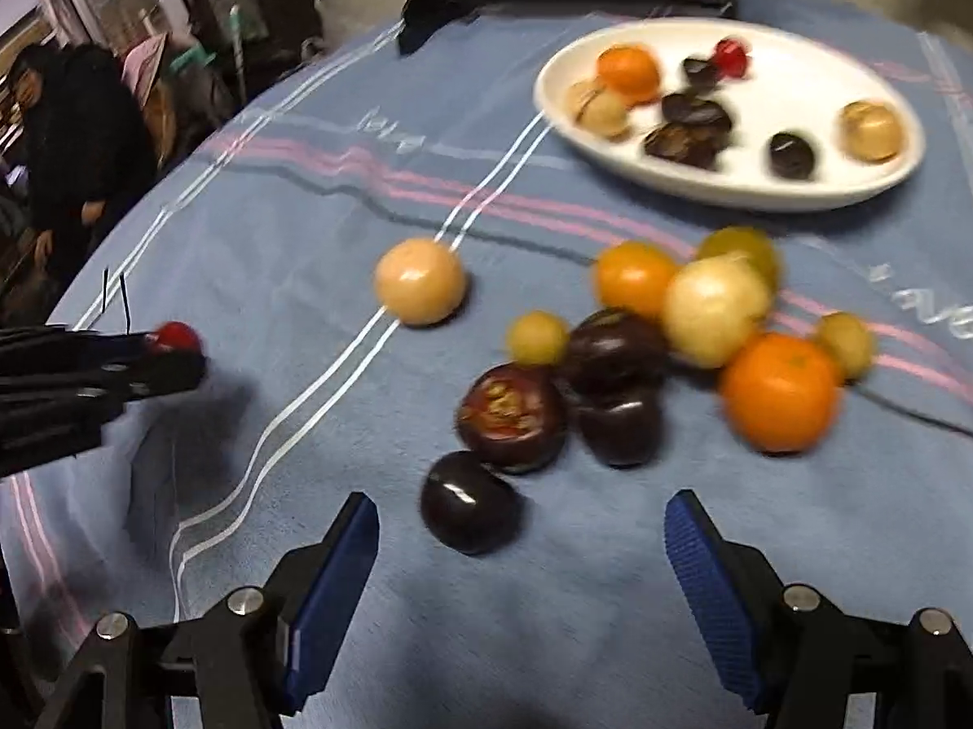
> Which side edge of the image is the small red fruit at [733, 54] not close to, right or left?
left
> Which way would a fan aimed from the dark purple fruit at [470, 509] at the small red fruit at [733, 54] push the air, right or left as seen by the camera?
right
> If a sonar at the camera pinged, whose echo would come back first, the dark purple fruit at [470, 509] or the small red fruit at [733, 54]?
the dark purple fruit
